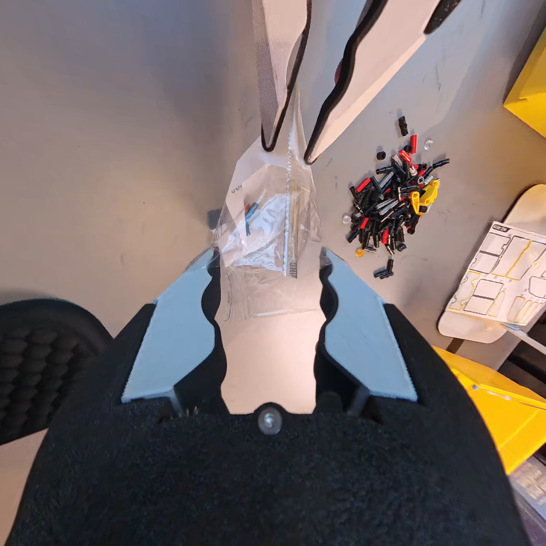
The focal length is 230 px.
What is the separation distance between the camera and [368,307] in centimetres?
8.9

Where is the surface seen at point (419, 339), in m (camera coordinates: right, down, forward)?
(0.049, 0.022, 0.076)

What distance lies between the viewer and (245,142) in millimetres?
188

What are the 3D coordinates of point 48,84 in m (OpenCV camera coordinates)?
(-0.144, -0.121, 0.147)

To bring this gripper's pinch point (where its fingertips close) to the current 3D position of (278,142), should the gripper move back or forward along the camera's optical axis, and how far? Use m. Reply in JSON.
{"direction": "forward", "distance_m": 0.022}

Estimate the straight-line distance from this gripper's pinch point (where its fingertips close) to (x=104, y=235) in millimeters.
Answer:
143

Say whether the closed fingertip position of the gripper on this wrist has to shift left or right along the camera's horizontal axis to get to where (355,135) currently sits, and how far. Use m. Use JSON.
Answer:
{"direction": "right", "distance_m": 0.074}

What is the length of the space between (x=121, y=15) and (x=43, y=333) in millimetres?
233

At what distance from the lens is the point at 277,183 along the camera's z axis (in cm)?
12.7

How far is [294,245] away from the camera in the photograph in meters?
0.122

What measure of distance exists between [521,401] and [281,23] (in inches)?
17.35

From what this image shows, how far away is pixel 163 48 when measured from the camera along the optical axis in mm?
154

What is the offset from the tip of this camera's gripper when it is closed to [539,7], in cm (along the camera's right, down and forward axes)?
(23.6, -22.2, 5.1)

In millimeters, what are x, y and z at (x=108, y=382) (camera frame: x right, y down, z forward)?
(-45, 30, 63)

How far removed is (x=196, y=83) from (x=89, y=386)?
197mm

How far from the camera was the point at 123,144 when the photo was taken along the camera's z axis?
0.168 metres

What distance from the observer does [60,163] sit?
0.163m

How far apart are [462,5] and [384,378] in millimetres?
305

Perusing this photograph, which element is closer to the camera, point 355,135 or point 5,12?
point 5,12

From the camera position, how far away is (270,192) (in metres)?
0.127

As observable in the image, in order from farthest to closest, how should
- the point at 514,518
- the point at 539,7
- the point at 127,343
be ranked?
the point at 539,7, the point at 127,343, the point at 514,518

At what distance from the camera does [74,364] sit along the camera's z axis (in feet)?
0.665

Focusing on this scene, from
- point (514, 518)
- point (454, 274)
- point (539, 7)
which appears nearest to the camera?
point (514, 518)

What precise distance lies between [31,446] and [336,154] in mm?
434

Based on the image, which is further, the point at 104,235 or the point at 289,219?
the point at 104,235

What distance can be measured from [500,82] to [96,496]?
383 millimetres
